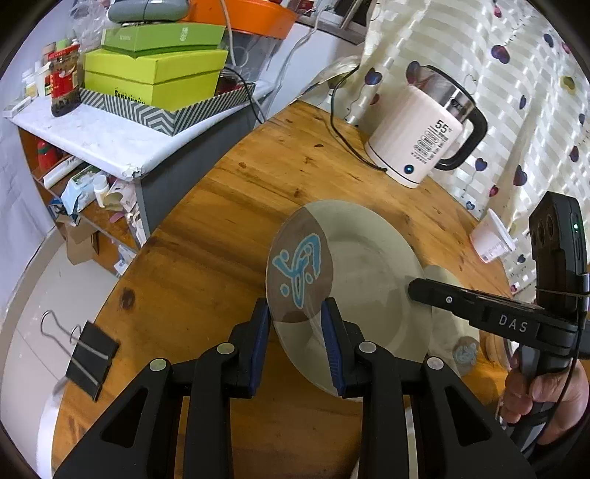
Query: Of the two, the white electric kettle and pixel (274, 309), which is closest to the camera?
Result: The nearer one is pixel (274, 309).
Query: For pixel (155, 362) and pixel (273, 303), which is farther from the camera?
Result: pixel (273, 303)
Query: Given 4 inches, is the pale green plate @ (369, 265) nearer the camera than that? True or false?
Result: false
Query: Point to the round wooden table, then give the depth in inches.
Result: (229, 228), 7.7 inches
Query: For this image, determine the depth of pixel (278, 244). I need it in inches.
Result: Depth: 5.3 inches.
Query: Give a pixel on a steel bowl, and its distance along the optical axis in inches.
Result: I'd need a view that shows the steel bowl, and this one doesn't.
